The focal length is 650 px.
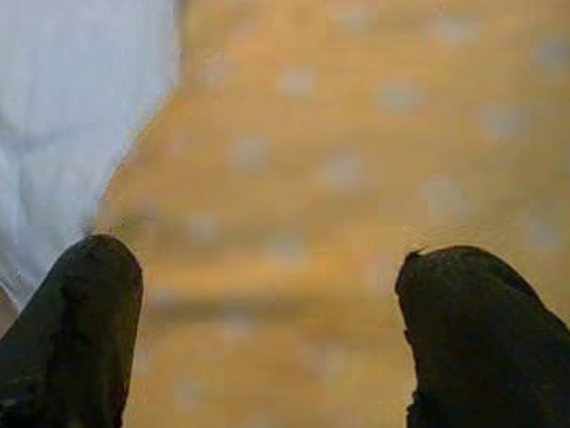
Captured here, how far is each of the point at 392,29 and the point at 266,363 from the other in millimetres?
138

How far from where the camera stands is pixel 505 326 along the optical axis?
3.06 inches

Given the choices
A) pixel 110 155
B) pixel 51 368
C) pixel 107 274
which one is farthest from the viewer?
pixel 110 155

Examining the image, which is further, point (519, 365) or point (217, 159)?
point (217, 159)

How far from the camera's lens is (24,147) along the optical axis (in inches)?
14.74

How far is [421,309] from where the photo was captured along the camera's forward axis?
97mm

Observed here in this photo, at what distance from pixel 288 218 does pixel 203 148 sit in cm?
4.6

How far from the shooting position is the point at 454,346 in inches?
3.35

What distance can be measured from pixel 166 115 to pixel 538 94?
136 millimetres

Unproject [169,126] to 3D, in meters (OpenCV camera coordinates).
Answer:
(-0.045, -0.034, 0.250)

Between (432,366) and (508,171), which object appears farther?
(508,171)

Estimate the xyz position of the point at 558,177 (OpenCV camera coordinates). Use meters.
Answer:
(0.086, -0.012, 0.213)

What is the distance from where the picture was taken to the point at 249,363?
0.646 ft

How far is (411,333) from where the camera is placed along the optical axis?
0.335 feet

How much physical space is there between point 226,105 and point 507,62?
0.100 metres

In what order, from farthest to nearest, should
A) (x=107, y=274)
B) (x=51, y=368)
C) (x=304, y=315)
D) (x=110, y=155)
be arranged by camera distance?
(x=110, y=155) → (x=304, y=315) → (x=107, y=274) → (x=51, y=368)

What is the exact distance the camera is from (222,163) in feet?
0.752

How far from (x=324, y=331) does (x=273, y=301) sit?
1.8 cm

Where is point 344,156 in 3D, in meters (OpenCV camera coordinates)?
(0.020, -0.019, 0.220)

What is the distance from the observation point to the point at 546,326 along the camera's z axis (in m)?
0.078

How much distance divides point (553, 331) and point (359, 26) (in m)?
0.201

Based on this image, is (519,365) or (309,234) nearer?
(519,365)

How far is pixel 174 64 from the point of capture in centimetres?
35.7
